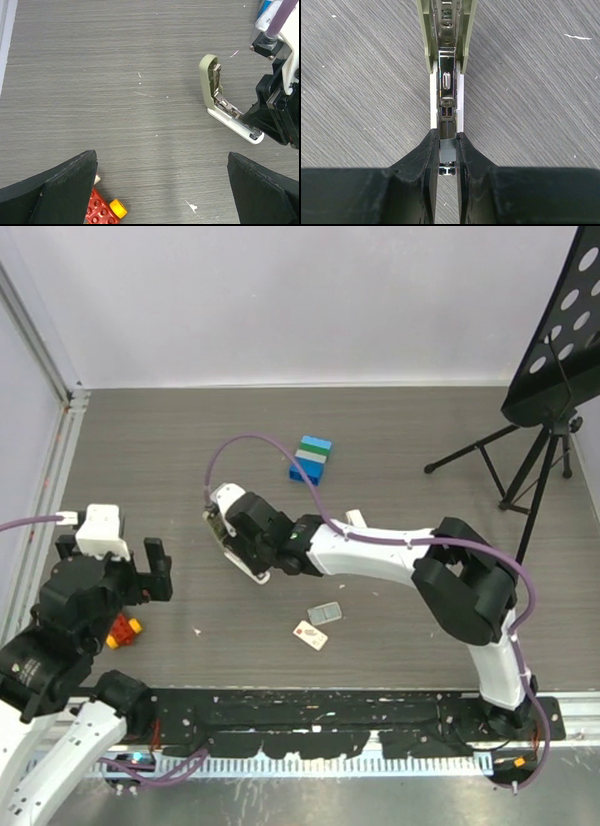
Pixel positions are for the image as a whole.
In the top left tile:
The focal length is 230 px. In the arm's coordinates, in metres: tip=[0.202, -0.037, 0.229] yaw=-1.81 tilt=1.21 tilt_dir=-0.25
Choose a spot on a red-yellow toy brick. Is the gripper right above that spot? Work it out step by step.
Red-yellow toy brick: pixel (101, 215)
Spot straight below the gripper: (158, 184)
Gap right in the image: about -0.078 m
Gap up in the image: about -0.044 m
Image right, in the arm's axes = (cos(yaw), sin(yaw)) = (cos(-1.81), sin(-1.81)) = (-0.237, -0.972)
Image up, in the arm's axes = (-sin(yaw), cos(yaw)) = (0.972, -0.237)
Move = gap right * image right + gap up * image up = -0.078 * (-0.237, -0.972) + (-0.044) * (0.972, -0.237) = (-0.024, 0.086) m
New position = tip + move = (0.202, -0.037) + (-0.024, 0.086) = (0.178, 0.049) m
Length of the move = sqrt((-0.024)^2 + 0.086^2) = 0.089 m
Lined up (within 0.02 m)? 0.089 >= 0.02, so no
